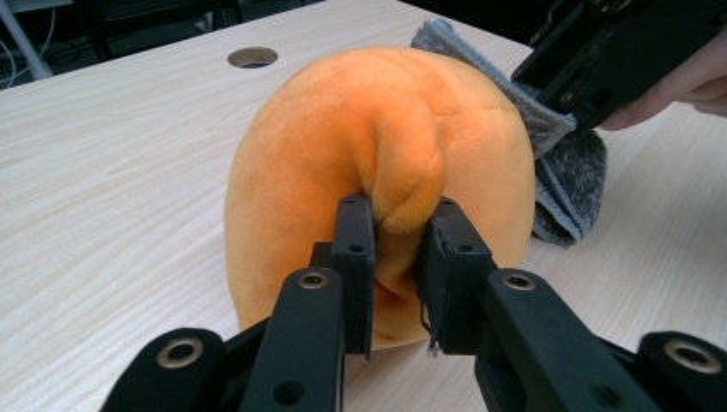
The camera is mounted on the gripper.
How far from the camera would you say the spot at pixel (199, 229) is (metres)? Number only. 0.219
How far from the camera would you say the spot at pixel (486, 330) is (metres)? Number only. 0.075
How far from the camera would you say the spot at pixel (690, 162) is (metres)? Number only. 0.286
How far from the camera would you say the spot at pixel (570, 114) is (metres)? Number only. 0.161
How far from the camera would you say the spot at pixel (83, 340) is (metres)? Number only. 0.170
